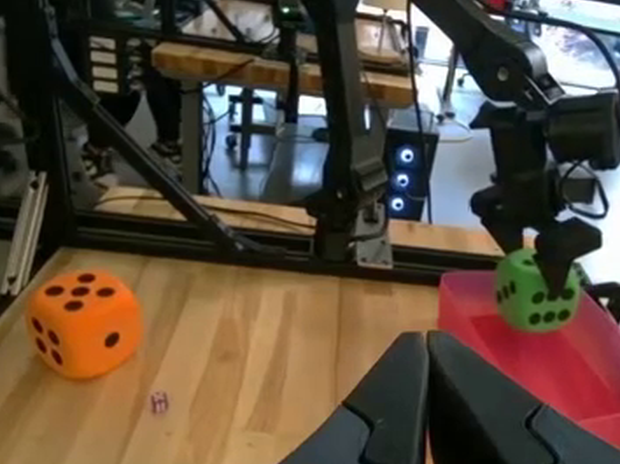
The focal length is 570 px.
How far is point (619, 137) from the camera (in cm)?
55.2
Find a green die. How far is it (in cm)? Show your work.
Position in the image: (535, 310)
Endpoints: (496, 290), (580, 290)
Apparent size = 580 - 496 = 84 px
Physical size ~ 9.7 cm
Depth = focal length * physical size / apparent size = 570 * 9.7 / 84 = 65.8 cm
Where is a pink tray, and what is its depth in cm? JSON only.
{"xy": [582, 366], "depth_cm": 70.7}
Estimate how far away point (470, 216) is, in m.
2.909
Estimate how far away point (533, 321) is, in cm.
67.3
